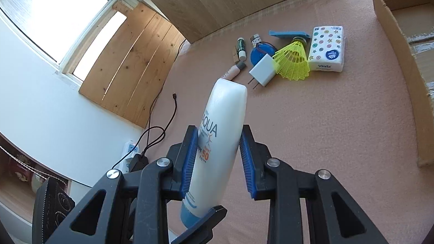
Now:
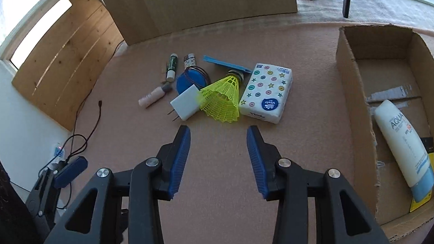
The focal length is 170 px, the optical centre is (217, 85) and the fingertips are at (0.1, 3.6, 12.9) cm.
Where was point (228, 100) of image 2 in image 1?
[298, 59]
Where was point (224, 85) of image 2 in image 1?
[292, 46]
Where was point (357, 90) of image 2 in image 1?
[397, 32]
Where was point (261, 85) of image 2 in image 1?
[322, 42]
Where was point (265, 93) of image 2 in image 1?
[326, 47]
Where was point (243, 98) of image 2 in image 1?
[310, 54]
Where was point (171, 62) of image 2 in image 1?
[239, 44]
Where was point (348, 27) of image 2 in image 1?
out of view
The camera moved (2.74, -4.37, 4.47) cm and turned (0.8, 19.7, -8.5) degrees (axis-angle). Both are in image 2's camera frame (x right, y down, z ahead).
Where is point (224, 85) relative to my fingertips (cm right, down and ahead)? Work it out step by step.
Match in image 1: (292, 46)
Lens distortion: too large to triangulate
Estimated depth ≈ 22.0 cm
Right of the camera = (x − centre x) × depth ÷ focal length = (224 − 217) × 22.0 ÷ 170 = 0.9 cm
Down from the camera = (y − centre y) × depth ÷ focal length = (85 − 85) × 22.0 ÷ 170 = 0.0 cm
Offset = (right, down, depth) − fingertips = (0.9, 0.0, 22.0) − (0.1, 3.6, 12.9) = (0.8, -3.6, 9.1) cm
Between the fingers? no
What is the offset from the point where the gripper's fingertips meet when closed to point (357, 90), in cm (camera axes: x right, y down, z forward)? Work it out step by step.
Match in image 1: (397, 32)
Lens distortion: too large to triangulate
Estimated depth ≈ 13.6 cm
Right of the camera ≈ 15.0 cm
Down from the camera ≈ 0.5 cm
Offset = (right, down, depth) − fingertips = (15.0, 0.5, 13.6) − (0.1, 3.6, 12.9) = (14.9, -3.1, 0.7) cm
Between the fingers? no
